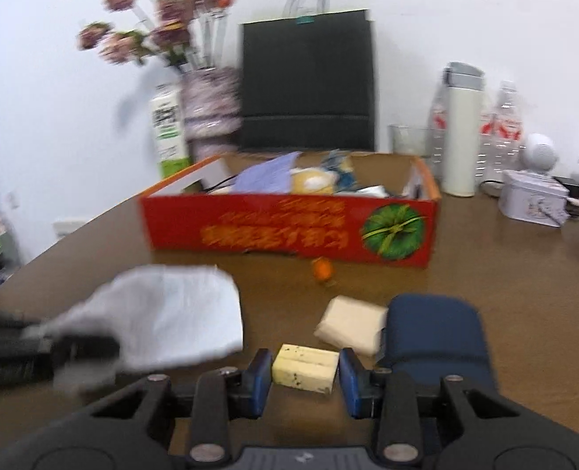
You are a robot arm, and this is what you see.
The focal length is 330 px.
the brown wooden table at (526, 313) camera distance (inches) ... 9
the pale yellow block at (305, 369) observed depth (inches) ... 5
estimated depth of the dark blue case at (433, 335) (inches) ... 7
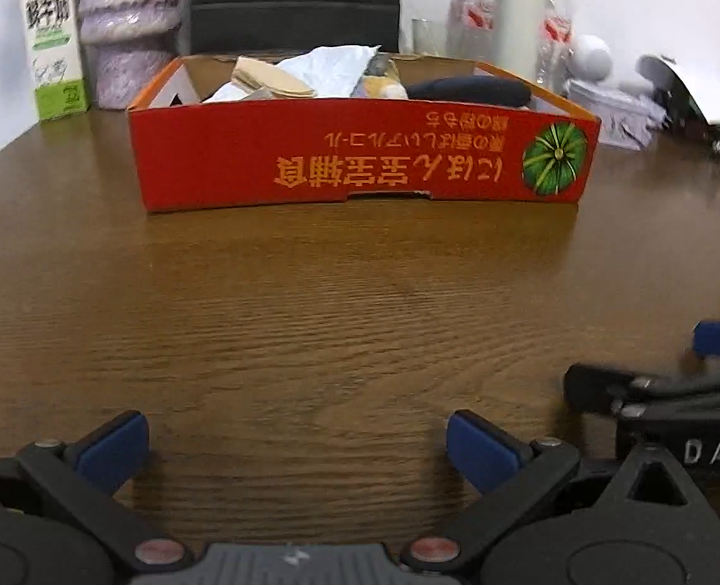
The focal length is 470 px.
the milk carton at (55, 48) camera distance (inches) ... 17
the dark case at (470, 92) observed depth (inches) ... 14
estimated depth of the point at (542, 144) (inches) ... 12
